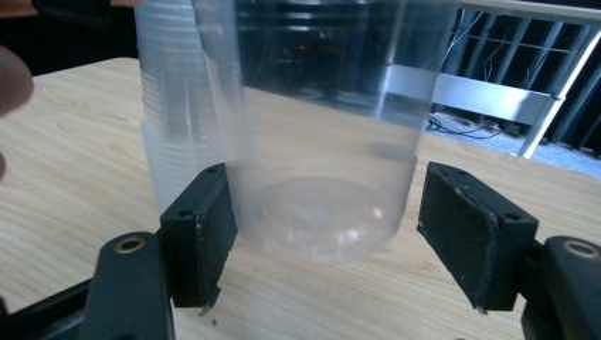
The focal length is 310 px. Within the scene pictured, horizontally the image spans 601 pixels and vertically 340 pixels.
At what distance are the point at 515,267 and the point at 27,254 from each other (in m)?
0.284

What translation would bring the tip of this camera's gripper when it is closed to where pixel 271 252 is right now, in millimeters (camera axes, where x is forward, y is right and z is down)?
(124, -31, 57)

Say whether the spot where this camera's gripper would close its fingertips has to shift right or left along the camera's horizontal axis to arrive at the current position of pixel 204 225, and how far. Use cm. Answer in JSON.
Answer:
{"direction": "left", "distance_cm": 3.1}

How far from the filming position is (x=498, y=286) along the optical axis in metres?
0.071

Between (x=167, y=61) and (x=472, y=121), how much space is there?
2.193 meters

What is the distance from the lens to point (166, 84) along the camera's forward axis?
0.548 ft

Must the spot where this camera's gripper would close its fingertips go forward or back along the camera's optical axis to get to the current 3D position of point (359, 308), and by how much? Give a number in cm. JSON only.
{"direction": "forward", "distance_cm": 9.2}

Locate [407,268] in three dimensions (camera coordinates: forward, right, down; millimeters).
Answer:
(235, 82, 76)

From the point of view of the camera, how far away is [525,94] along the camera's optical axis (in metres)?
1.401

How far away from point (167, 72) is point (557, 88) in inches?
65.04

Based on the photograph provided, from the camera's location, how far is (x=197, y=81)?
16.5 cm

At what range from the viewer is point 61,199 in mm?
265

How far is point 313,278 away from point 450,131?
1878mm

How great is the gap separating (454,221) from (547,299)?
0.026m

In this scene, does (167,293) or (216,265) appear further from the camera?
(216,265)

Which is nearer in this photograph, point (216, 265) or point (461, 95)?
point (216, 265)

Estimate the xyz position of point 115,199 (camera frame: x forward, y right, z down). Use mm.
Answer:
(271, -163, 26)

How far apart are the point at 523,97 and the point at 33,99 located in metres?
1.731

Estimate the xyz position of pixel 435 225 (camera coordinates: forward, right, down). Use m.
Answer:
(0.094, 0.042, 0.017)

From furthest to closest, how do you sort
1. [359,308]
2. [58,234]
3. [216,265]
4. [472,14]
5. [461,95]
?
1. [472,14]
2. [461,95]
3. [58,234]
4. [359,308]
5. [216,265]

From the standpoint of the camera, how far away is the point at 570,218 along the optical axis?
303 millimetres

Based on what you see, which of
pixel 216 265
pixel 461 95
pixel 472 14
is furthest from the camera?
pixel 472 14

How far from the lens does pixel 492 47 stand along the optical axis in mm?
1687

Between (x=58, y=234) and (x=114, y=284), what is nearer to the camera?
(x=114, y=284)

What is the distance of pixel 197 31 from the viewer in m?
0.154

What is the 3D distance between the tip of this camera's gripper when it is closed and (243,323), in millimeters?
125

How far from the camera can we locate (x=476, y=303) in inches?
2.93
